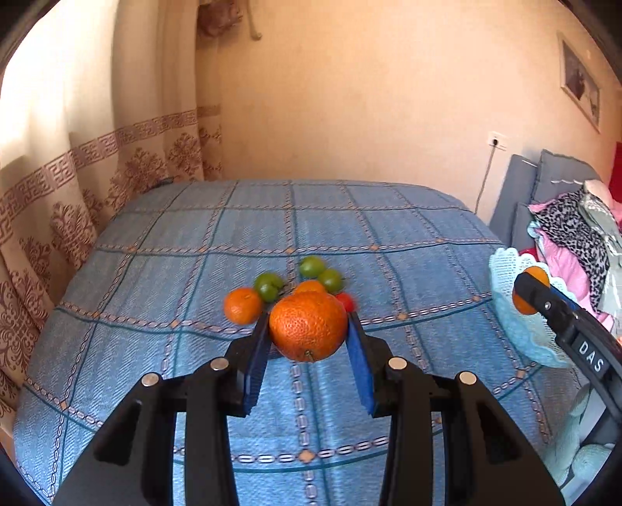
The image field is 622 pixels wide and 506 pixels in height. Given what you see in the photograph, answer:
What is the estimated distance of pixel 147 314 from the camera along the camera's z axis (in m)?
0.226

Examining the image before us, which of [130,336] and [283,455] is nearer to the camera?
[283,455]

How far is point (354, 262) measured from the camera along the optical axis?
0.326 meters

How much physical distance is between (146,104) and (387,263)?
65.6cm

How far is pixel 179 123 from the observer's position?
0.584 metres

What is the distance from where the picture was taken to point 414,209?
45.8 centimetres

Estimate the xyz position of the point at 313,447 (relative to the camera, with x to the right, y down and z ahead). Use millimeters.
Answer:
(4, 152, 146)

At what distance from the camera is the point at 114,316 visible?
212 mm

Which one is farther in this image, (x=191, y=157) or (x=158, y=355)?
(x=191, y=157)

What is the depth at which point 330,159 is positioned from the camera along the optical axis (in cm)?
109.6

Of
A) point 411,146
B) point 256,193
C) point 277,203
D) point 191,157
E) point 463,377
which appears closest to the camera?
point 463,377

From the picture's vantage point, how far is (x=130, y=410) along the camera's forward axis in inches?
1.81

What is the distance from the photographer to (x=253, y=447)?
0.465 ft

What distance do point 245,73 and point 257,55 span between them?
10.5 centimetres

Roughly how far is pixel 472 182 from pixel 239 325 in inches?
59.11

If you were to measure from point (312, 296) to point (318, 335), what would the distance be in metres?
0.018

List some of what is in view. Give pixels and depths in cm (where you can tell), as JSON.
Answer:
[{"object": "red fruit", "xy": [347, 301]}, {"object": "patterned curtain", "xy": [78, 175]}, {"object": "blue checked bedspread", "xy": [194, 273], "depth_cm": 28.4}]

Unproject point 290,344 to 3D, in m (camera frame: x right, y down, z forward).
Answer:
(-0.008, 0.038, 0.099)
